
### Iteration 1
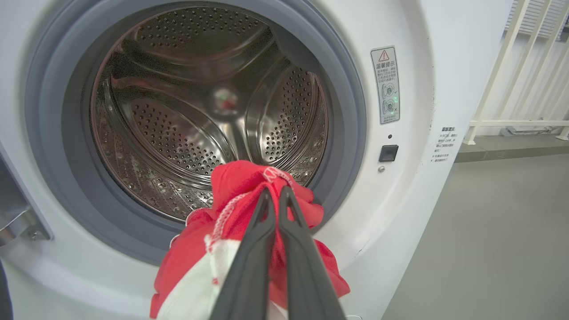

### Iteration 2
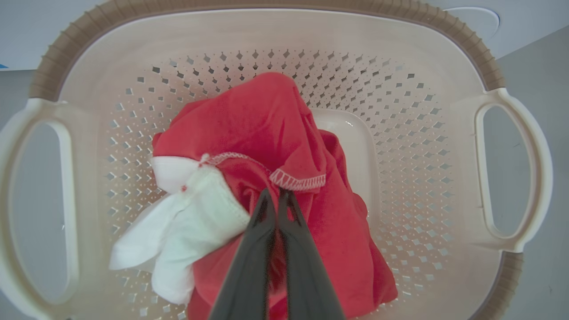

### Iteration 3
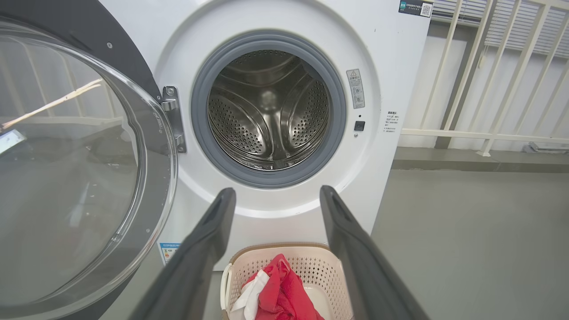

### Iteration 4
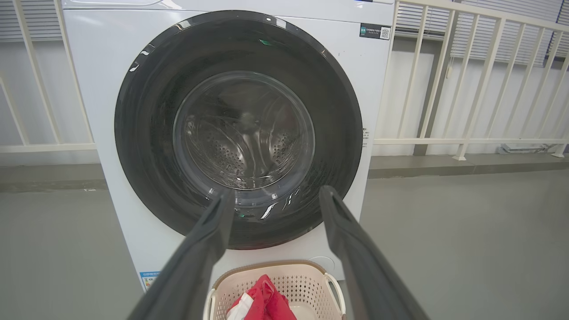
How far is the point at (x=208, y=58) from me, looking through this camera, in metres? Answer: I'd estimate 0.372 meters.
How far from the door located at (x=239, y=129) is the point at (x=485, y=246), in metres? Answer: Roughly 0.997 meters.
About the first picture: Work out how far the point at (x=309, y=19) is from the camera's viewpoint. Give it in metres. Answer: Close to 0.177 meters.
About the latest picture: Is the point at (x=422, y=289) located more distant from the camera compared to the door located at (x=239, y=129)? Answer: yep
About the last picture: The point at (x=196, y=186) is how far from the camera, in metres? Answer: The camera is 0.486 meters from the point at (x=196, y=186).
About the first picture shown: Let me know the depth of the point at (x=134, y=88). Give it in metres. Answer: Roughly 0.417 meters.
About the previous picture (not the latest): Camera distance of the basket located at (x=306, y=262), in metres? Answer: It's 0.575 meters away.
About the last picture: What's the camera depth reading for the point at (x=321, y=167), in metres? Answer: That's 0.469 meters.
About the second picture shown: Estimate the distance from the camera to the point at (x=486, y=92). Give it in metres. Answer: Depth: 0.122 meters.
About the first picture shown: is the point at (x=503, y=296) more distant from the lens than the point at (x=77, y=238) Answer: yep
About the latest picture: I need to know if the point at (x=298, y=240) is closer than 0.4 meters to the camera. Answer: nope
